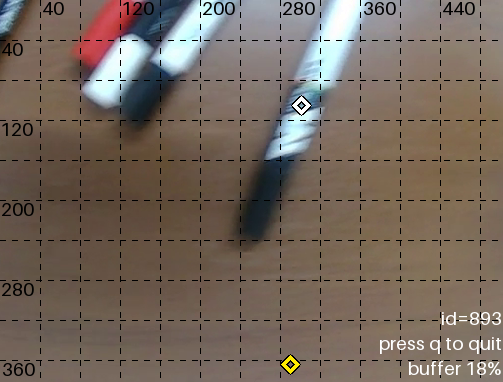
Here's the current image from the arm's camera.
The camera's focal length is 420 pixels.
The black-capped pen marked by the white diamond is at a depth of 19.7cm.
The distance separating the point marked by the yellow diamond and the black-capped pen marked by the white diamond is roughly 14.8cm.
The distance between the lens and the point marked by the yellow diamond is 23.0cm.
